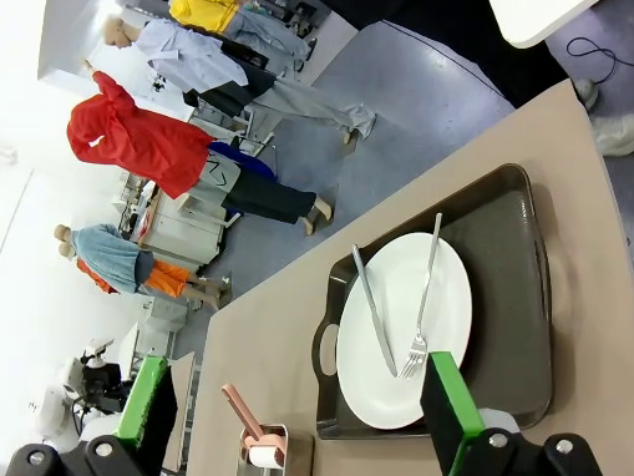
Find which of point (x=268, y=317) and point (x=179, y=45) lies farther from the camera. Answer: Point (x=179, y=45).
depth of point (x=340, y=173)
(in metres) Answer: Approx. 2.82 m.
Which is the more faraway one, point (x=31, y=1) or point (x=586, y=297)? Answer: Point (x=31, y=1).
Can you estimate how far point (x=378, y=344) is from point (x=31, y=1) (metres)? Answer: Approx. 3.97 m.
